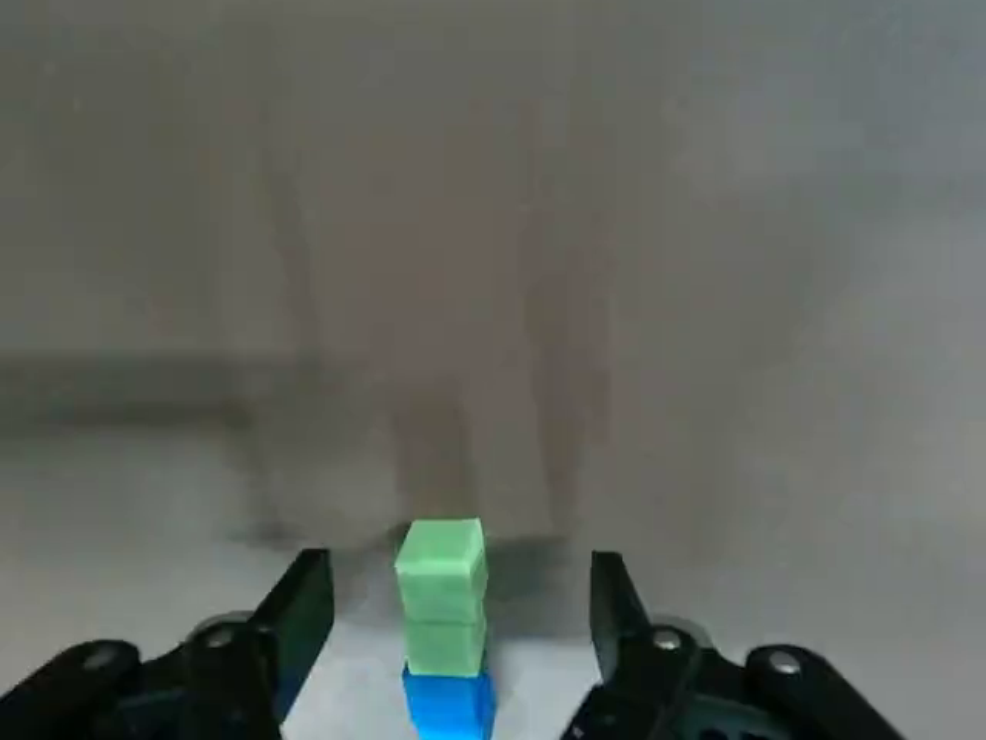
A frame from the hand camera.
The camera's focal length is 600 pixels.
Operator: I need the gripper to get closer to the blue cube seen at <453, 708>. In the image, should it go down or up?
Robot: down
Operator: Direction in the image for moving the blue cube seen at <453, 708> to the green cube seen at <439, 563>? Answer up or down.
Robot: up
